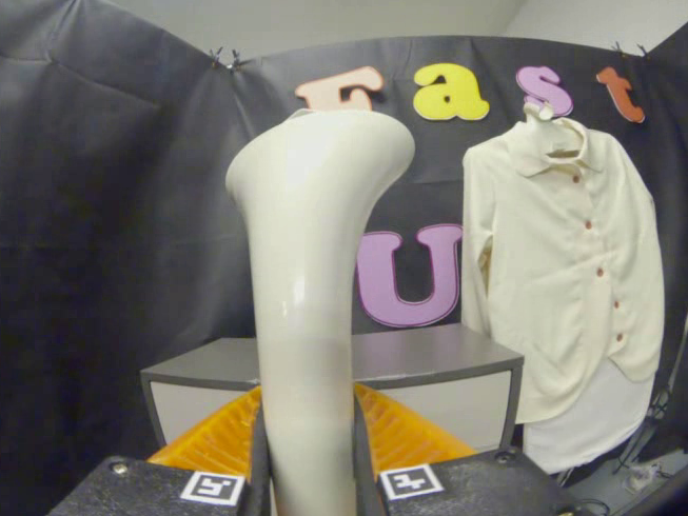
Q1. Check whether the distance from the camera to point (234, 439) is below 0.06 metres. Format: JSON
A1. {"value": false}

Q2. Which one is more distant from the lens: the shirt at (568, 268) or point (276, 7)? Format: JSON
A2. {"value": "point (276, 7)"}

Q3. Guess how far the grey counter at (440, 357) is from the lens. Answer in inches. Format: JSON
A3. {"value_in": 17.6}

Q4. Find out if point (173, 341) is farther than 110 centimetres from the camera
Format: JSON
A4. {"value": false}

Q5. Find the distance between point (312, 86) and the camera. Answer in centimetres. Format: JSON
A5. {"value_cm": 93.6}

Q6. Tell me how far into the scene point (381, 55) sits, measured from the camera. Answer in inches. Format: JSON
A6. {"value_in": 37.3}

